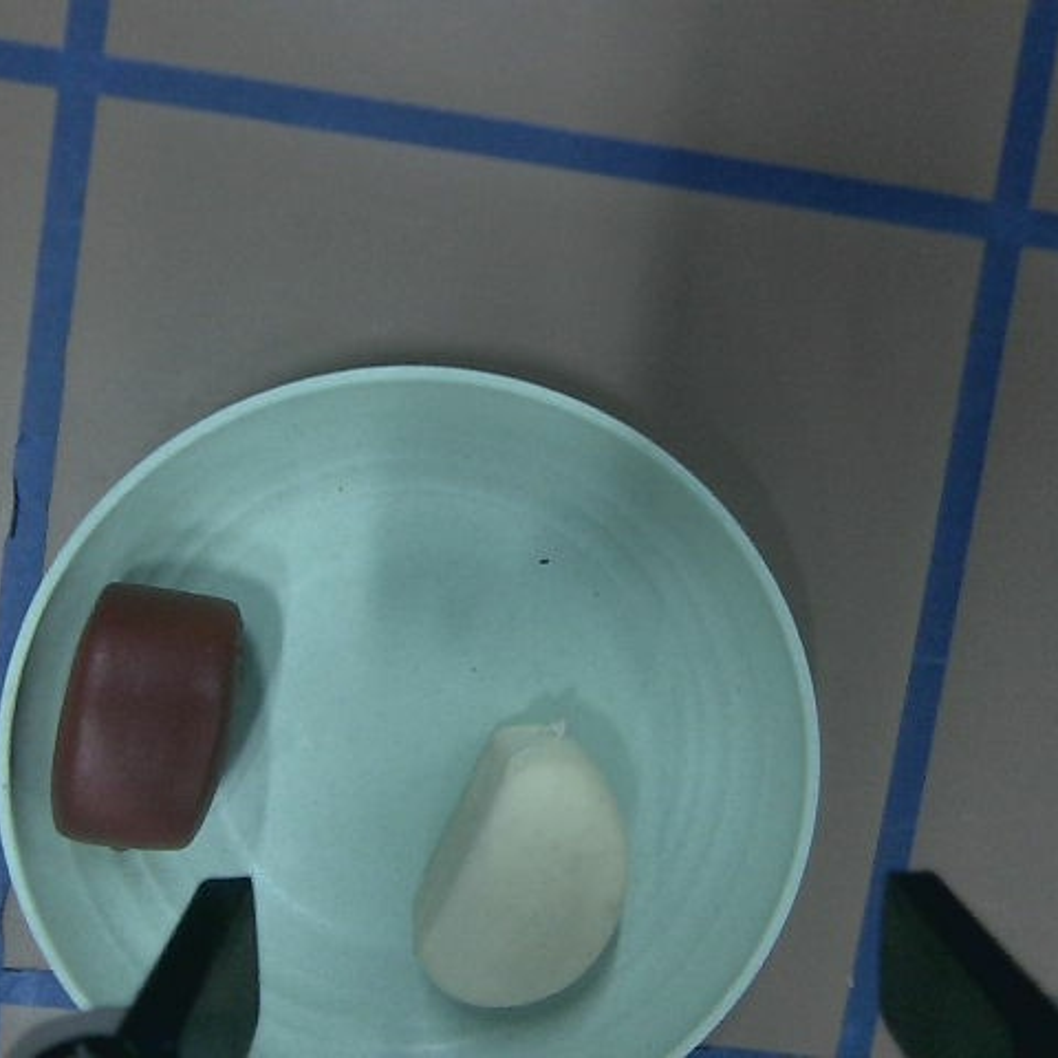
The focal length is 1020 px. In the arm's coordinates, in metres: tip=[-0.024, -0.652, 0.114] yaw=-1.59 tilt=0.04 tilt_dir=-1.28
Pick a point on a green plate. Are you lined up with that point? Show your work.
Green plate: pixel (455, 552)
Spot straight below the gripper: (516, 728)
Offset right in the image ≈ -0.015 m
Offset up in the image ≈ 0.043 m
Image right, in the arm's axes = (cos(yaw), sin(yaw)) = (cos(-1.59), sin(-1.59)) = (-0.019, -1.000)
Image up, in the arm's axes = (-sin(yaw), cos(yaw)) = (1.000, -0.019)
Move = offset right * image right + offset up * image up = -0.015 * (-0.019, -1.000) + 0.043 * (1.000, -0.019) = (0.043, 0.014) m
Goal = tip + move = (-0.024, -0.652) + (0.043, 0.014) = (0.019, -0.638) m
Distance to move = sqrt(0.043^2 + 0.014^2) = 0.045 m
Lined up (within 0.02 m)? 0.045 >= 0.02, so no
